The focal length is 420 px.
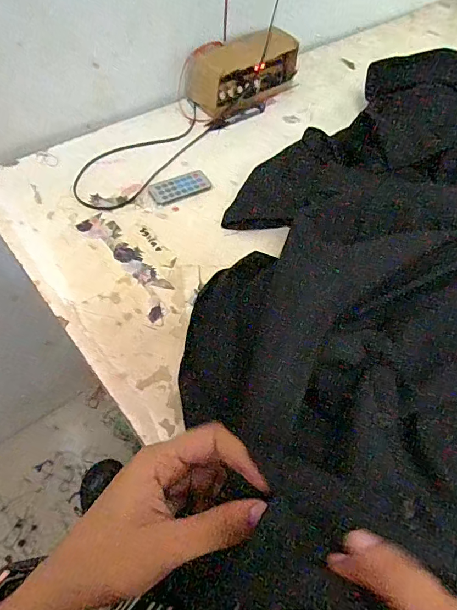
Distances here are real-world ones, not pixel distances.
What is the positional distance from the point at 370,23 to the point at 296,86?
32.5 cm

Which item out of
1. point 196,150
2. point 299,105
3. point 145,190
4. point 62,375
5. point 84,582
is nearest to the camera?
point 84,582

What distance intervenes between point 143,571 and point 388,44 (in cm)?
97.6

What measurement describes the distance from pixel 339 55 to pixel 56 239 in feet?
2.194

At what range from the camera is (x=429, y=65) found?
25.20 inches

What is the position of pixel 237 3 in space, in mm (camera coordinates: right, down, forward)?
(14, -479, 667)

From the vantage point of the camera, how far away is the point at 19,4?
498 millimetres

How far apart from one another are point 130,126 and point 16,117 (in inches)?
6.36

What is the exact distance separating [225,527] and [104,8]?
0.626 metres

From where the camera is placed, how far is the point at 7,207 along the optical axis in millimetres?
545

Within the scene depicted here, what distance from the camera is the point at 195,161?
24.97 inches

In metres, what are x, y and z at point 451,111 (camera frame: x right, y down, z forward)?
(0.310, -0.269, 0.584)

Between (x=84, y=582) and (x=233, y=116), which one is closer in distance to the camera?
(x=84, y=582)

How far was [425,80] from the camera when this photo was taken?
62.9cm

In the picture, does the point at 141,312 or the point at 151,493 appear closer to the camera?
the point at 151,493

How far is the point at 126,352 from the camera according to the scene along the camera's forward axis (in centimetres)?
45.8

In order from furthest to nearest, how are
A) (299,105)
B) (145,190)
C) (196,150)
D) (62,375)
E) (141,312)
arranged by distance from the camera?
(62,375) → (299,105) → (196,150) → (145,190) → (141,312)

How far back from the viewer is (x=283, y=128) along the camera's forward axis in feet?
2.264

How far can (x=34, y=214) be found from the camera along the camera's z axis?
54.6cm

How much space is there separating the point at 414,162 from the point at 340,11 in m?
0.499

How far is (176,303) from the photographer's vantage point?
49.2 centimetres

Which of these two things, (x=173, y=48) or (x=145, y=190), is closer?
(x=145, y=190)

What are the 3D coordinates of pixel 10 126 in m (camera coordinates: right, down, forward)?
(-0.309, -0.253, 0.596)
